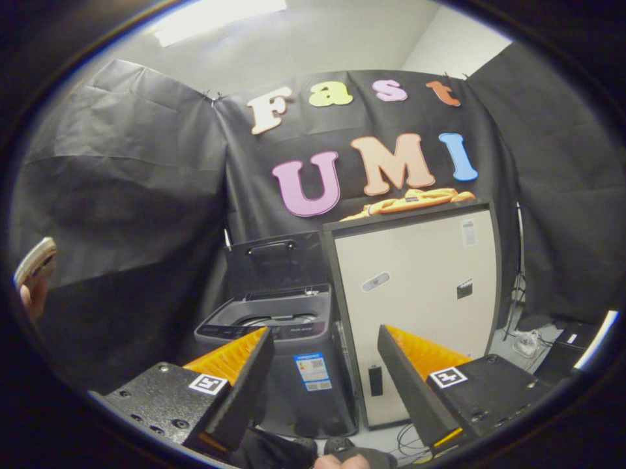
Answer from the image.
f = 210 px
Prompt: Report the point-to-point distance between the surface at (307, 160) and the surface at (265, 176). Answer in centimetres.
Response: 21.6

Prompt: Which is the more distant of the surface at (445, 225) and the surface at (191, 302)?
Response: surface at (191, 302)

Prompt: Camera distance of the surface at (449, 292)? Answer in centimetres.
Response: 31.8

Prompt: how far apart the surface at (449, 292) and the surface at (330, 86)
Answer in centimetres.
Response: 120.7

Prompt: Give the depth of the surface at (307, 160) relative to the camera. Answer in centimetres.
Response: 90.9

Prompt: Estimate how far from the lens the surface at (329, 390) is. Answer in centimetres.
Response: 33.8

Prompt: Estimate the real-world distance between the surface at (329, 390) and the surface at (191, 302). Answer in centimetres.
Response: 58.2

